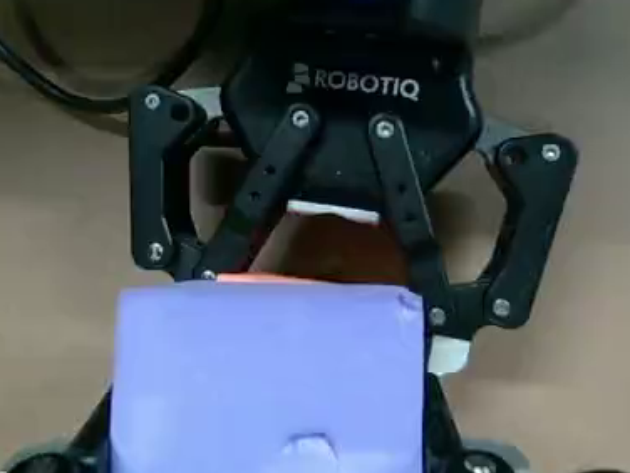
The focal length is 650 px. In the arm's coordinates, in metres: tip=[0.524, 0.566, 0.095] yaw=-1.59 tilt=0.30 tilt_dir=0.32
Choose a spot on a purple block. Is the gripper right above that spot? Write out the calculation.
Purple block: at (268, 406)
Spot straight below the gripper: (281, 394)
Offset right in the image ~ 0.004 m
Offset up in the image ~ 0.004 m
Image right, in the arm's axes = (cos(yaw), sin(yaw)) = (cos(-1.59), sin(-1.59)) = (-0.019, -1.000)
Image up, in the arm's axes = (-sin(yaw), cos(yaw)) = (1.000, -0.019)
Move = offset right * image right + offset up * image up = 0.004 * (-0.019, -1.000) + 0.004 * (1.000, -0.019) = (0.004, -0.004) m
New position = tip + move = (0.524, 0.566) + (0.004, -0.004) = (0.528, 0.562) m
Length of the move = sqrt(0.004**2 + (-0.004)**2) = 0.006 m
Lined up (within 0.02 m)? 0.006 < 0.02, so yes
